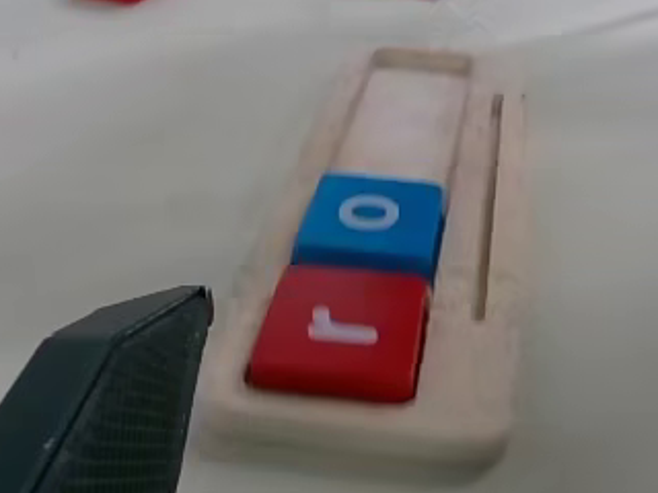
Query: Would you say the spot at pixel [177, 407] lies more than 2.3 in from where the camera is?
Result: Yes
Query: Would you say the spot at pixel [332, 457] lies more than 3 in from where the camera is?
Result: Yes
Query: Would you say the spot at pixel [486, 253] lies more than 11 in from where the camera is?
Result: No
Query: Would you say the spot at pixel [525, 200] lies more than 13 in from where the camera is?
Result: No
Query: Would you say the spot at pixel [46, 487] lies more than 4.1 in from where the camera is?
Result: No
Query: Would you say the spot at pixel [321, 366] lies more than 3 in from where the camera is?
Result: Yes
Query: Would the spot at pixel [636, 5] be more than 20 in from the camera in this shot?
Result: No
